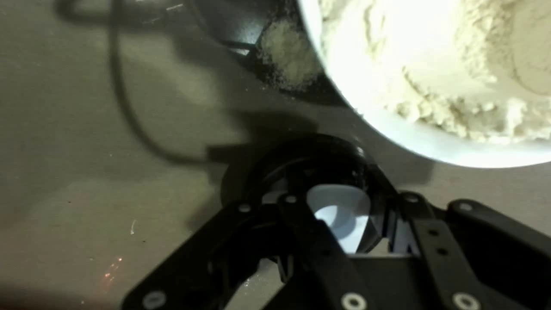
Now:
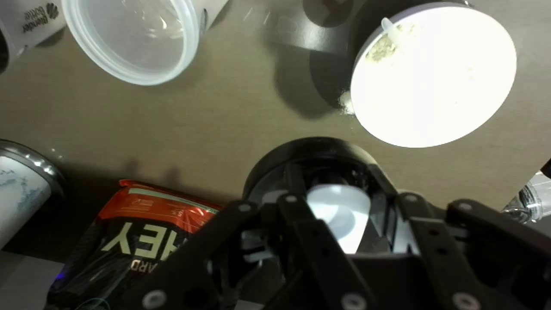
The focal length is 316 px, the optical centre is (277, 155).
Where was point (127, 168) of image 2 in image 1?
out of view
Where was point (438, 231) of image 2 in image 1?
on the gripper
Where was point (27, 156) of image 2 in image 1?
out of view
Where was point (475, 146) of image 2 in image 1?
[535, 180]
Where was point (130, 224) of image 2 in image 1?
out of view
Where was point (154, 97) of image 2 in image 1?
out of view
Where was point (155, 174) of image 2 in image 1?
out of view
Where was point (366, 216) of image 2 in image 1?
moved
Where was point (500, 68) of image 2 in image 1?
out of view
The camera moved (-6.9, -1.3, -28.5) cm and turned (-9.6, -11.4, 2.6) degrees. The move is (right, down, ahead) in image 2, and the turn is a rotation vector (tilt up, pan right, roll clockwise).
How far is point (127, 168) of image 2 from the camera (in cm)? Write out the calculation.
Same point in image 1: out of view, so can't triangulate
Depth ≈ 60.0 cm
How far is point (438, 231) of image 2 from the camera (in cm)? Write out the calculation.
Same point in image 1: it moves with the camera, so can't triangulate
Depth ≈ 9.9 cm
